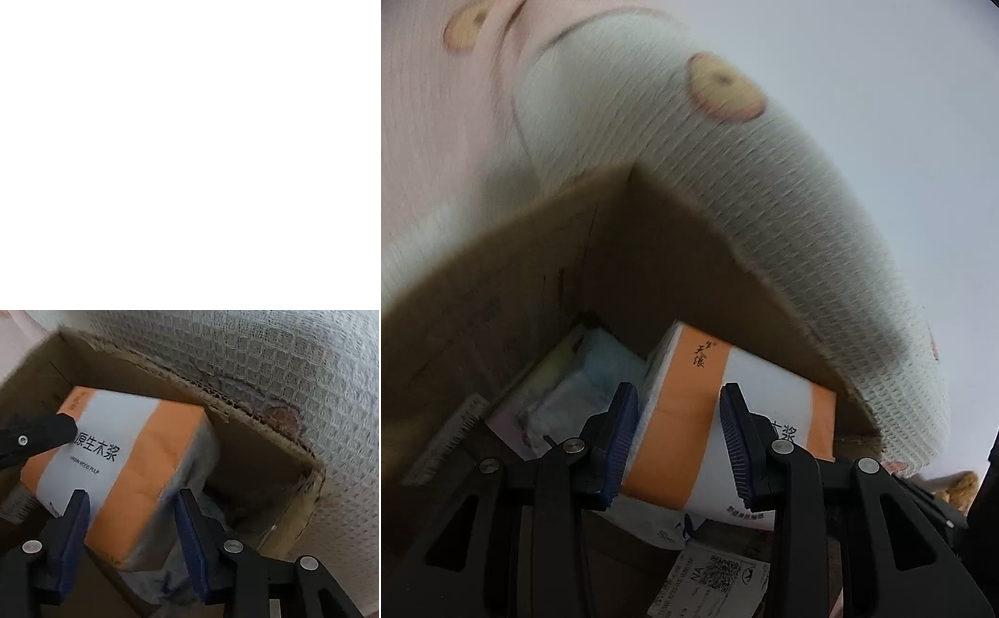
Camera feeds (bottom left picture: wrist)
far object pixel (29, 389) vs pixel (166, 472):
pixel (29, 389)
pixel (112, 434) distance from viewpoint:
140 mm
range to pixel (180, 485):
132 mm
farther item, pixel (172, 440) vs pixel (54, 349):
pixel (54, 349)
distance from camera to pixel (299, 613):
70 mm
